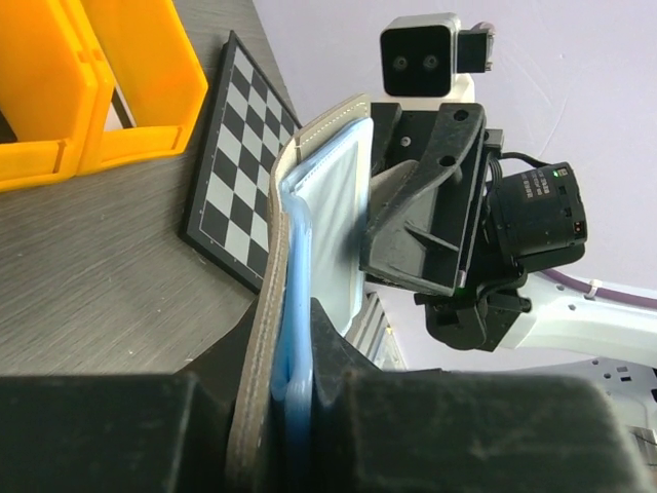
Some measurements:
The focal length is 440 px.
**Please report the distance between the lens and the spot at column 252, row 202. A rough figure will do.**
The spot at column 252, row 202 sits 49 centimeters from the camera.

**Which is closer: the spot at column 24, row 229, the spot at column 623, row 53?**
Of the spot at column 623, row 53 and the spot at column 24, row 229, the one nearer the lens is the spot at column 24, row 229.

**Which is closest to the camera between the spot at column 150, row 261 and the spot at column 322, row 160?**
Looking at the spot at column 150, row 261 and the spot at column 322, row 160, what sits nearer the lens is the spot at column 322, row 160.

